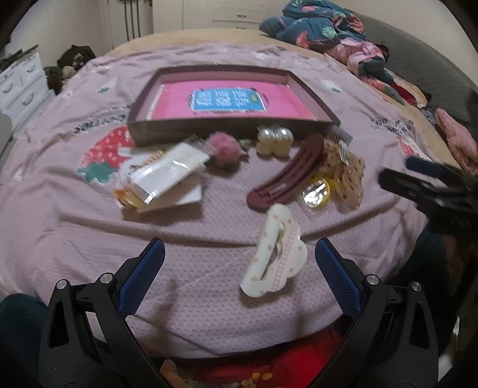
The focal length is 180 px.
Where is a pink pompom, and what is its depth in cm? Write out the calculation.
Location: (229, 152)
Edges: (218, 131), (232, 163)
Size in pixels = sqrt((232 - 218)**2 + (163 - 131)**2) = 35 px
True size ~ 3.7 cm
Depth = focal length * true size / size in pixels = 180 * 3.7 / 35 = 19.0 cm
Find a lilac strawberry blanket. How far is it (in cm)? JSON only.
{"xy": [196, 302], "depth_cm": 12.4}
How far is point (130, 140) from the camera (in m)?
0.222
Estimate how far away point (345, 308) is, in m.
0.064
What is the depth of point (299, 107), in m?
0.316
